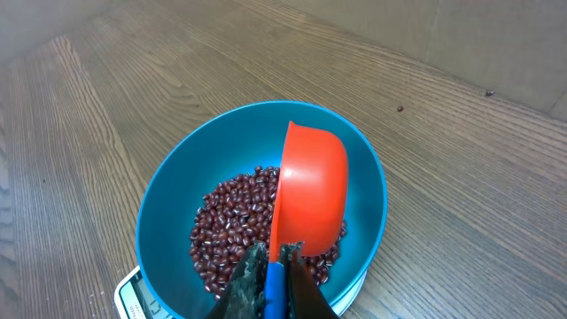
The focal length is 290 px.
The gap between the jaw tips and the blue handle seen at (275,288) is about 26 mm.
